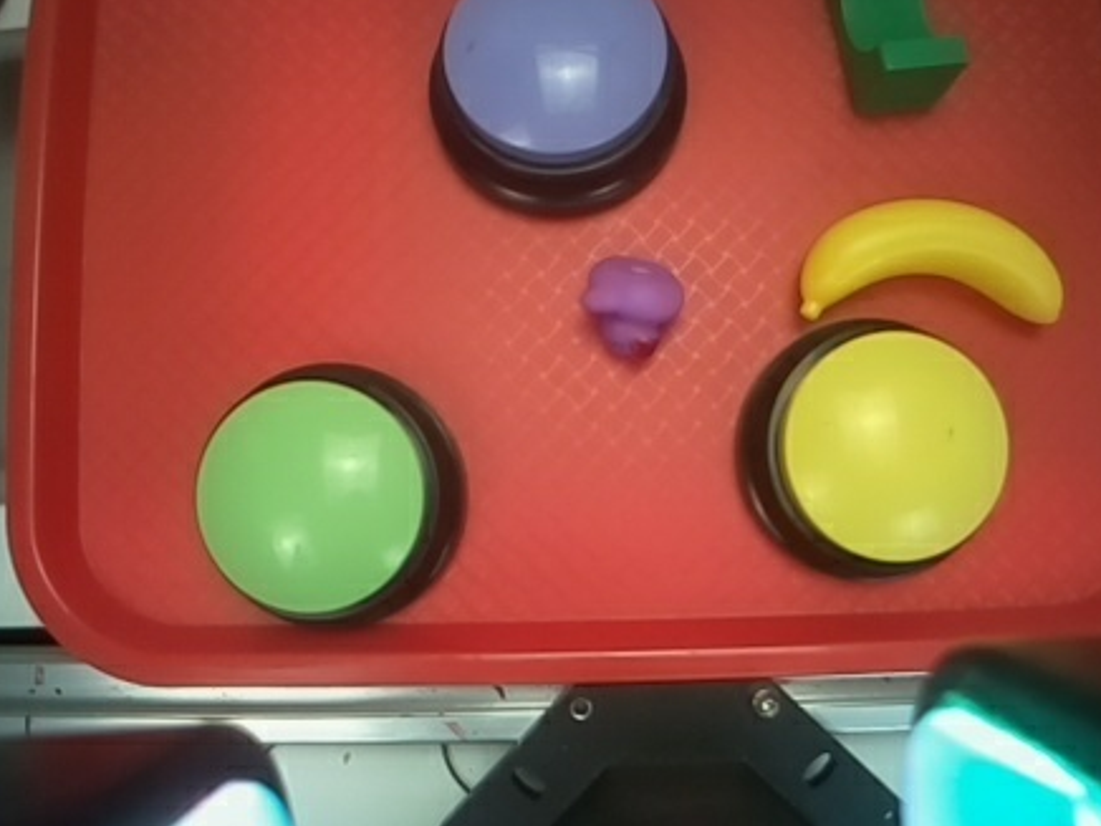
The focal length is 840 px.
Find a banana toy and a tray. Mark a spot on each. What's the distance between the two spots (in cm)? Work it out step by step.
Banana toy: at (938, 256), depth ≈ 26.8 cm
Tray: at (97, 238), depth ≈ 28.0 cm
Offset in the image plane ≈ 28.6 cm
Depth offset = 28.0 - 26.8 = 1.2 cm
Straight-line distance = √(offset in the image plane² + depth offset²) = √(28.6² + 1.2²) = 28.6 cm
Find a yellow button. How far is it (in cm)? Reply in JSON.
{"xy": [895, 445], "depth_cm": 25.1}
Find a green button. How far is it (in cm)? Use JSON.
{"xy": [311, 498], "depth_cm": 24.4}
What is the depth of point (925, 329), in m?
0.289
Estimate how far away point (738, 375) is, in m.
0.288
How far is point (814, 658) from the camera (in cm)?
27.0
